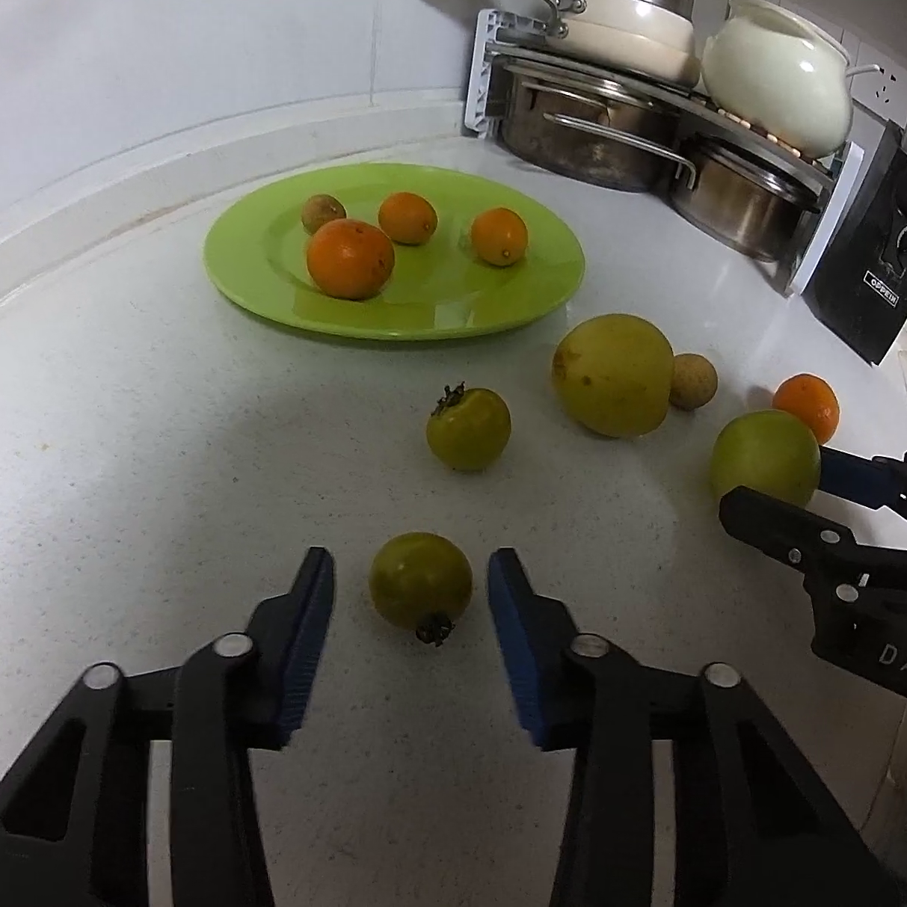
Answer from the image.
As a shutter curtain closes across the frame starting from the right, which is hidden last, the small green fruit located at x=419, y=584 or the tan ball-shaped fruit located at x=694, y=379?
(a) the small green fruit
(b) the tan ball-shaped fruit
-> (a) the small green fruit
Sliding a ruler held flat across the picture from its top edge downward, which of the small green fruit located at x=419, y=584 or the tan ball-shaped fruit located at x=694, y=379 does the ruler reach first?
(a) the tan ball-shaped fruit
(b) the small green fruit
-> (a) the tan ball-shaped fruit
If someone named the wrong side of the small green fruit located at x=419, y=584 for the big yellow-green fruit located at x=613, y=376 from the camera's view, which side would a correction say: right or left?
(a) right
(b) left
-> (a) right
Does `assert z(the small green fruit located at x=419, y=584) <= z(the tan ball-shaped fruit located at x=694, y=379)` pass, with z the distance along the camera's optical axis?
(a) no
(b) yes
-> (b) yes
